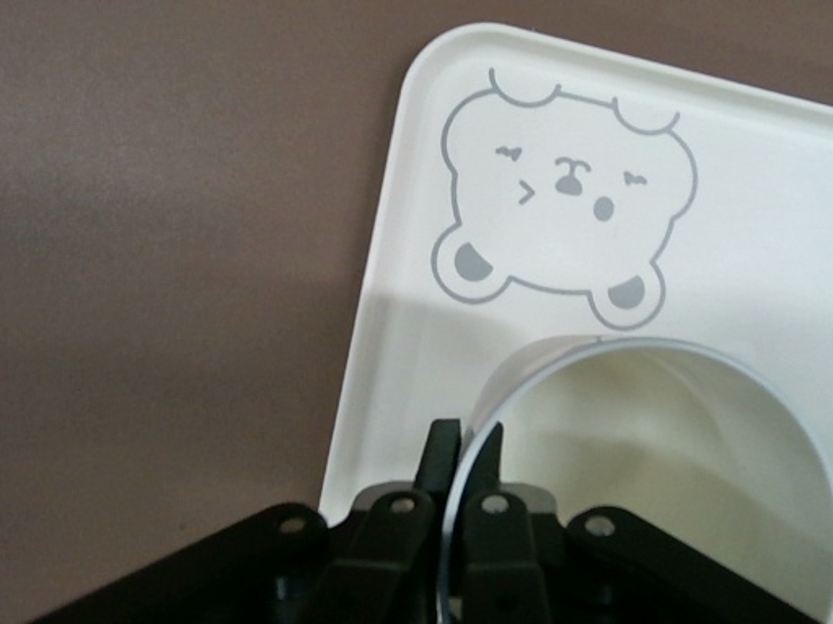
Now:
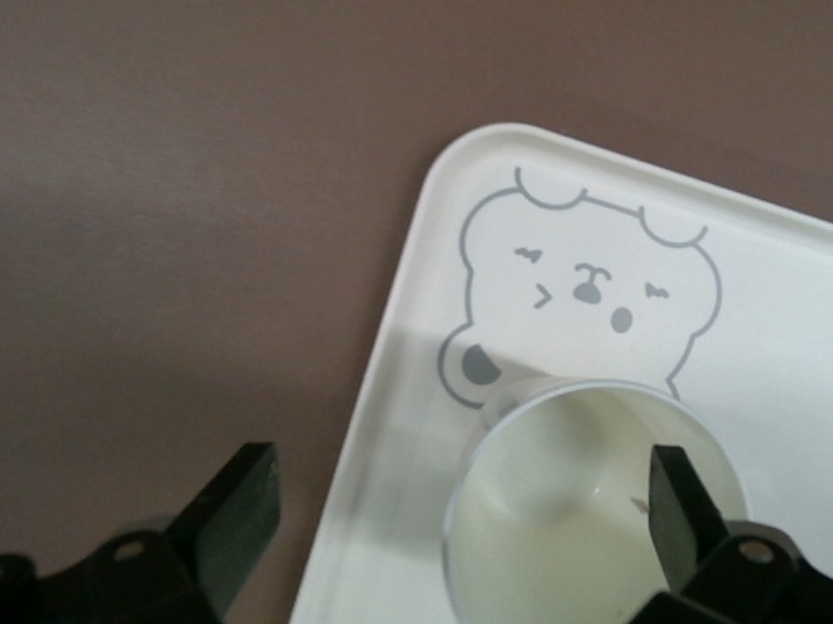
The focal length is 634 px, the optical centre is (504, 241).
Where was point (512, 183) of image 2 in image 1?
[487, 84]
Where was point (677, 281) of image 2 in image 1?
[654, 167]
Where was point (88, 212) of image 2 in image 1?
[71, 148]
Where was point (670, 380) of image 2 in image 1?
[654, 262]
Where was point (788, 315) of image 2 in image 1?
[762, 191]
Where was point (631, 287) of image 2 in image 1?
[610, 177]
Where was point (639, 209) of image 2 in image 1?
[613, 100]
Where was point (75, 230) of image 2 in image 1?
[61, 167]
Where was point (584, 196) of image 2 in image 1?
[558, 91]
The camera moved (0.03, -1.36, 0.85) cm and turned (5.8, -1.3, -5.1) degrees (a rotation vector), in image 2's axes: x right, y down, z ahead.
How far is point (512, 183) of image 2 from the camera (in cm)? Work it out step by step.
Same point in image 1: (487, 84)
Lens distortion: small
Without the rotation = (487, 84) rotated by (-5.8, 1.3, 5.1) degrees = (513, 150)
Parallax in y = 150 - 183 = -33 px
Pixels from centre = 150 - 241 = -91 px
Depth = (focal length · move down - pixels from centre · move ahead) / parallax = (634 · (-1.36) - (-91) · 0.85) / (-33) = (-862.24 - (-77.35)) / (-33) = -784.89 / (-33) = 23.8 cm
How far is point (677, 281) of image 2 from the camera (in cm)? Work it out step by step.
Same point in image 1: (654, 167)
Lens distortion: small
Without the rotation = (654, 167) rotated by (-5.8, 1.3, 5.1) degrees = (672, 245)
Parallax in y = 245 - 281 = -36 px
Pixels from centre = 245 - 241 = 4 px
Depth = (focal length · move down - pixels from centre · move ahead) / parallax = (634 · (-1.36) - 4 · 0.85) / (-36) = (-862.24 - 3.4) / (-36) = -865.64 / (-36) = 24.0 cm
